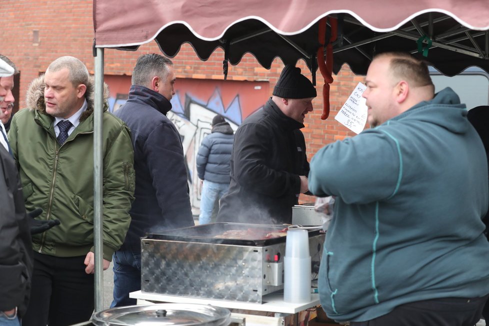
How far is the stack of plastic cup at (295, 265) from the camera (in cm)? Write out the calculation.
Opposite edges: (298, 228), (297, 303)
Real size ≈ 34.5 cm
Size in the image = sqrt((298 - 297)^2 + (303 - 228)^2) = 75 px
Focal length ≈ 1250 px
Depth = focal length * real size / size in the image = 1250 * 34.5 / 75 = 575.0 cm
